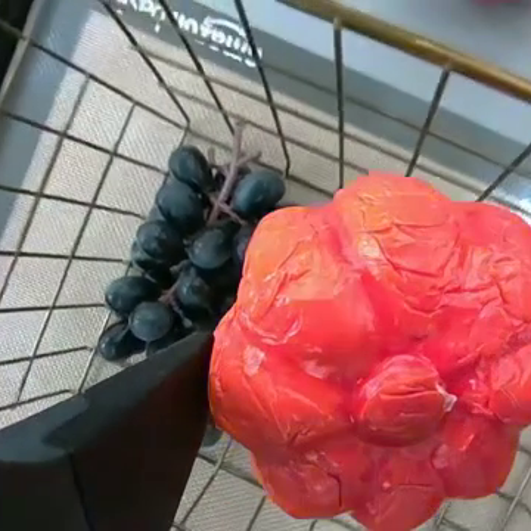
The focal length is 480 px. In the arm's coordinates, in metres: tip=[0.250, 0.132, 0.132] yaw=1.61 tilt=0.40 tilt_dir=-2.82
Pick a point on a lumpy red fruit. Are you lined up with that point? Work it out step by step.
Lumpy red fruit: at (387, 347)
Spot straight below the gripper: (381, 353)
Error right in the image ≈ 0.002 m
Error up in the image ≈ 0.004 m
Image right, in the arm's axes = (cos(yaw), sin(yaw)) = (cos(1.61), sin(1.61)) = (-0.039, 0.999)
Image up, in the arm's axes = (-sin(yaw), cos(yaw)) = (-0.999, -0.039)
Move = error right · image right + error up · image up = 0.002 · (-0.039, 0.999) + 0.004 · (-0.999, -0.039) = (-0.004, 0.002) m
Target = tip + move = (0.250, 0.132) + (-0.004, 0.002) = (0.246, 0.134) m
Length of the move = √((-0.004)² + 0.002²) = 0.004 m
Lined up (within 0.02 m)? 0.004 < 0.02, so yes
